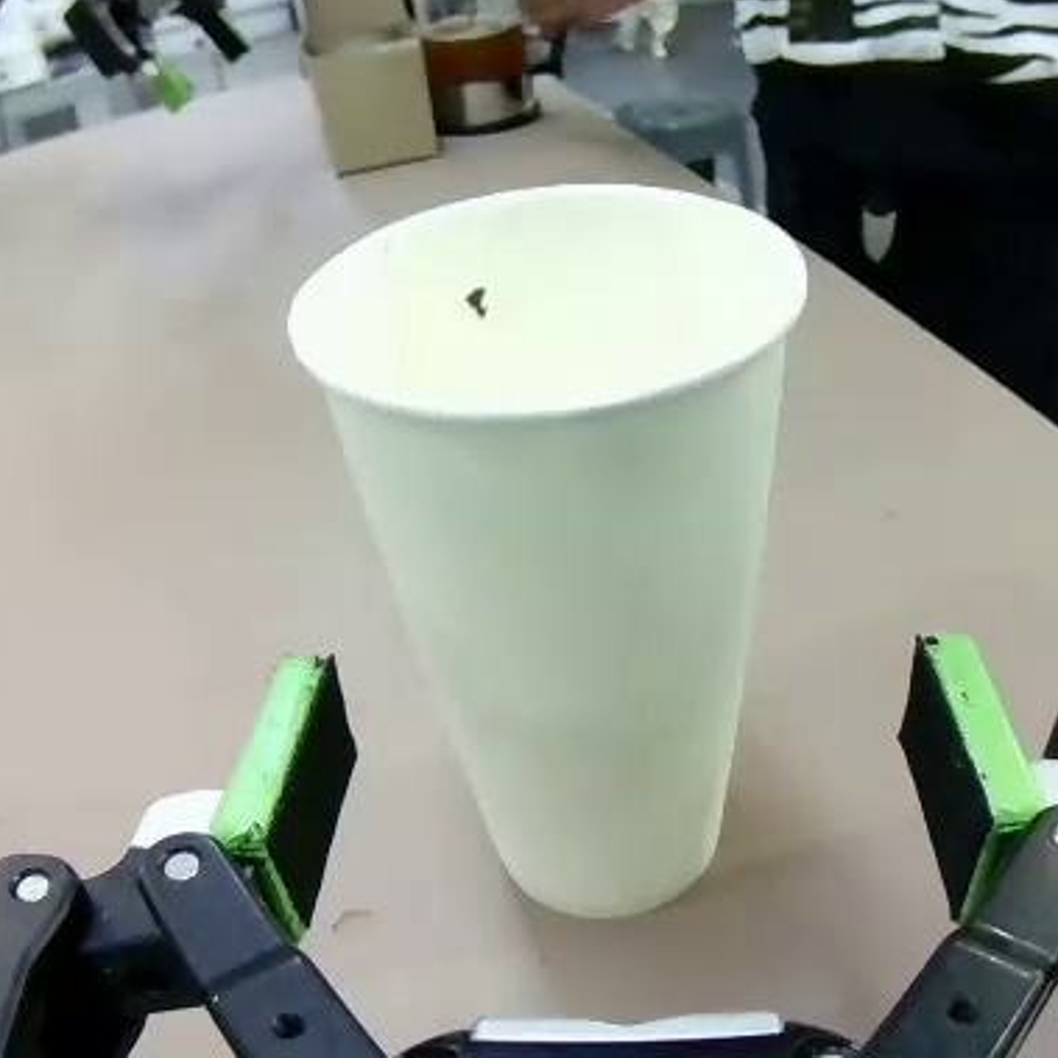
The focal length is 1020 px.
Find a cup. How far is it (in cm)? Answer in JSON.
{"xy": [570, 529], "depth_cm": 15.2}
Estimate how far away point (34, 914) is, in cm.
8.0
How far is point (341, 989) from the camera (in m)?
0.222
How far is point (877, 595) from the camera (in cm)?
32.3
